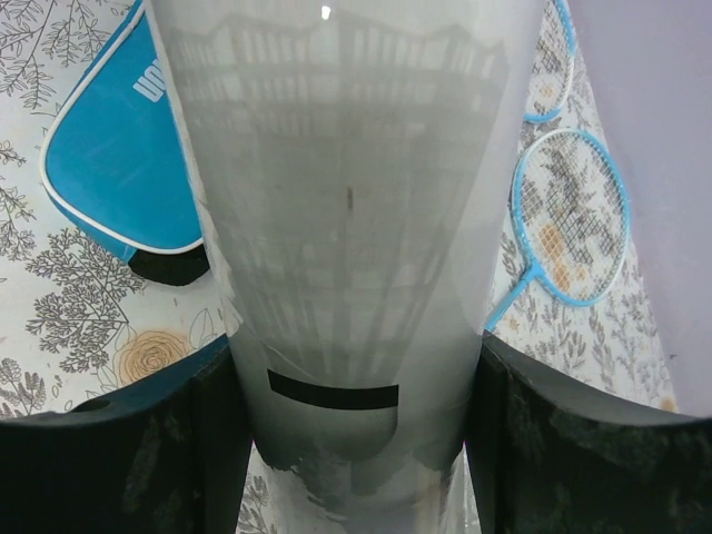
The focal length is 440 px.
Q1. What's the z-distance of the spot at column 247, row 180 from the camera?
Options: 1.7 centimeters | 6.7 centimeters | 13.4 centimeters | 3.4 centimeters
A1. 6.7 centimeters

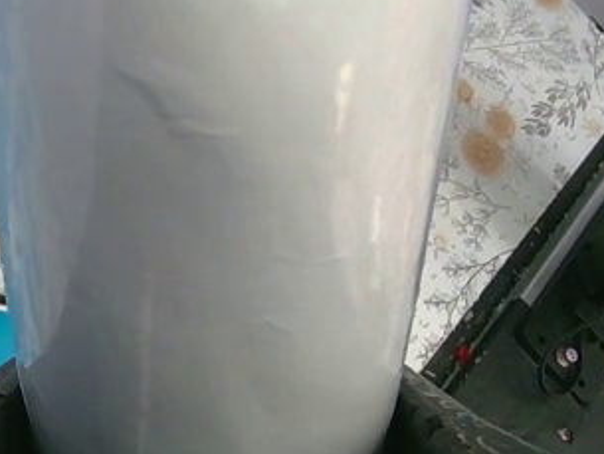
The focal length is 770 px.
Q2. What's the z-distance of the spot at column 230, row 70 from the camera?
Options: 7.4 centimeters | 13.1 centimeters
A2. 7.4 centimeters

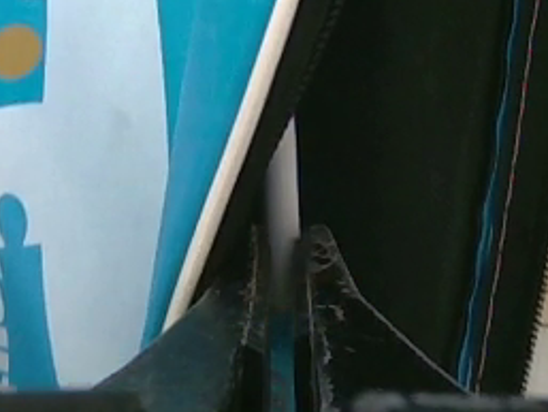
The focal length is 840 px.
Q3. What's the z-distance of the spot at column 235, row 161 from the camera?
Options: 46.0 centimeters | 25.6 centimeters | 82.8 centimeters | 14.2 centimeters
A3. 14.2 centimeters

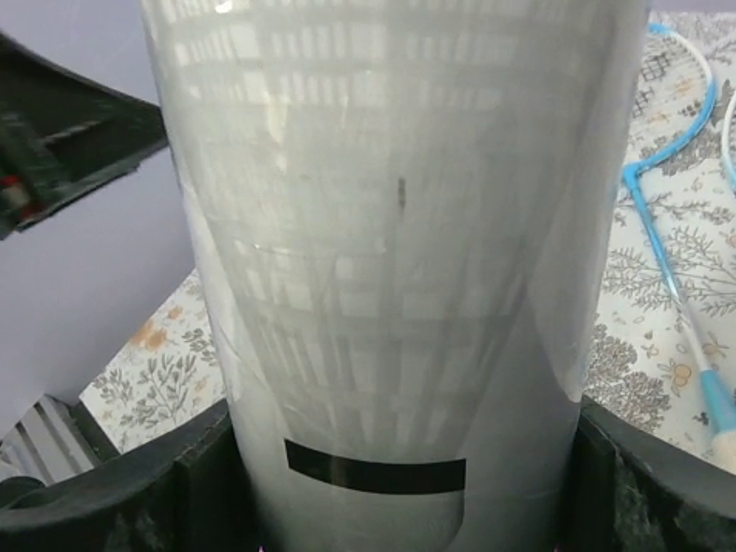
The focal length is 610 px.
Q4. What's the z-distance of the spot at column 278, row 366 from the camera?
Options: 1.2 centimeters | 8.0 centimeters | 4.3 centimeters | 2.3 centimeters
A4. 8.0 centimeters

